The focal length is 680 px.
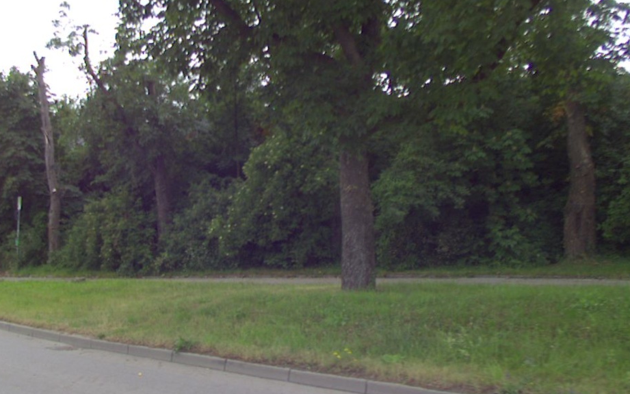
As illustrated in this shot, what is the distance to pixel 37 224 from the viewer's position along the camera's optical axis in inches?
1164

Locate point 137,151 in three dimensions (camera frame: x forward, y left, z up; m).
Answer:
(27.03, 7.18, 1.83)

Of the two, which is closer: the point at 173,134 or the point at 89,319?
the point at 89,319

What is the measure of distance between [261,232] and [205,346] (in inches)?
557

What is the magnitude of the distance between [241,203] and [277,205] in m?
1.41

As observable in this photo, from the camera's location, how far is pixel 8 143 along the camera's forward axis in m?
28.9

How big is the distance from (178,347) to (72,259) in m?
19.2

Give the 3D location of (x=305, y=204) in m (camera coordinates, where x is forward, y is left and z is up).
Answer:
(22.44, 0.35, -0.25)

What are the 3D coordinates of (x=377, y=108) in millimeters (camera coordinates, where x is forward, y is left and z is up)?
(12297, -1015, 1464)

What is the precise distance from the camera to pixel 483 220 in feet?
76.3

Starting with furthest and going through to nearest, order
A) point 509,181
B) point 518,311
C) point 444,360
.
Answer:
point 509,181 > point 518,311 > point 444,360

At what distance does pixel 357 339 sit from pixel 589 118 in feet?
52.3

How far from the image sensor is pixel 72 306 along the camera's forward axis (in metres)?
14.8

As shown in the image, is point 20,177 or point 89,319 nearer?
point 89,319

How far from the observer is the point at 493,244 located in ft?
70.7

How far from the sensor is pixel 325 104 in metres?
13.0

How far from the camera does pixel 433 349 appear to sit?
27.0 feet

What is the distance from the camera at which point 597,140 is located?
76.1ft

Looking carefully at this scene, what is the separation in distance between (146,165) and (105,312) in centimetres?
1274

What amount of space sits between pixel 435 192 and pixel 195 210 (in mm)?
8465

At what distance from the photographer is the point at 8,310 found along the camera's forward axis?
13623 millimetres

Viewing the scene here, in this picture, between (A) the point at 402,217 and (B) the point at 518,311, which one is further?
(A) the point at 402,217

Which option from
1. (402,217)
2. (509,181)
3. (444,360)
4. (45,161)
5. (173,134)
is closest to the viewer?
(444,360)
